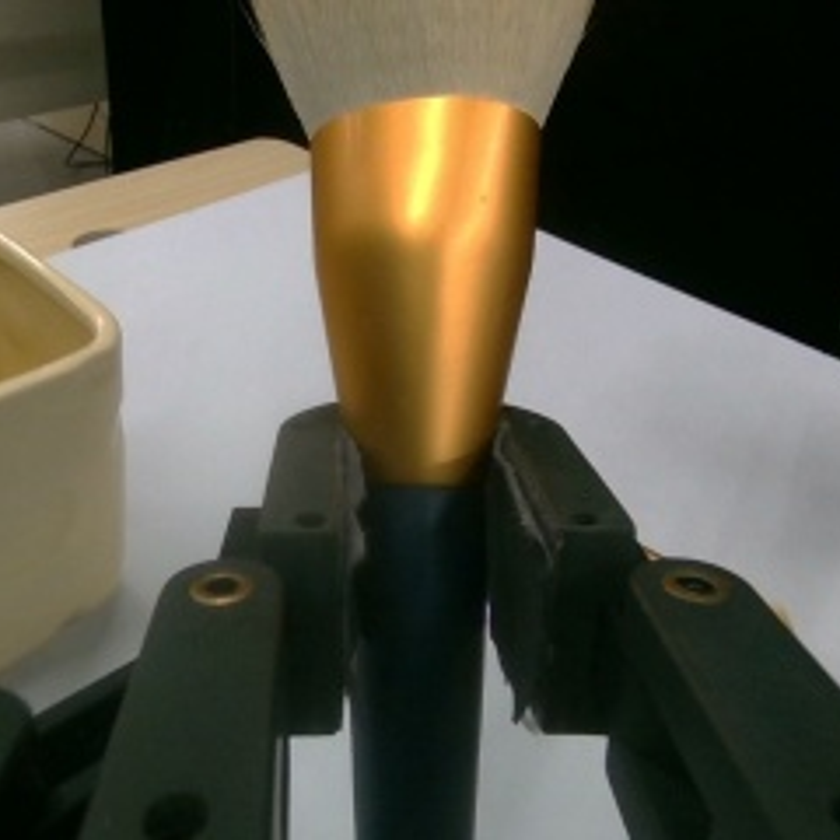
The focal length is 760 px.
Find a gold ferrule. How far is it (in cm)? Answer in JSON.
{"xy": [421, 162], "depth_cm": 7.6}
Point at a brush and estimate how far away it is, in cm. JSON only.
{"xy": [418, 78], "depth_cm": 7.6}
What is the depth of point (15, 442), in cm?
18.3
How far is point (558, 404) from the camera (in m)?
0.401
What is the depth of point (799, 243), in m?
0.776
